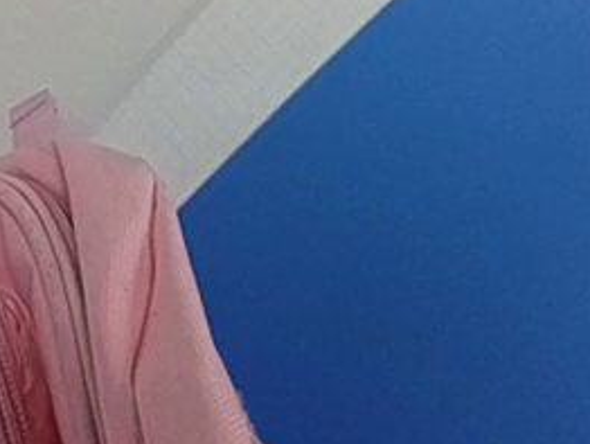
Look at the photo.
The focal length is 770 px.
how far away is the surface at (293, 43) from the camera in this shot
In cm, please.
approximately 20.4 centimetres
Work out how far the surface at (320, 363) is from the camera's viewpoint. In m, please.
approximately 0.191 metres
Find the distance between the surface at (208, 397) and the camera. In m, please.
approximately 0.097 metres
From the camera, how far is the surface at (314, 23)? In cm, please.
approximately 20.1 centimetres
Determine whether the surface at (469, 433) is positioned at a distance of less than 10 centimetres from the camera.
no
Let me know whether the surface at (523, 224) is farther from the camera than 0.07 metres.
yes
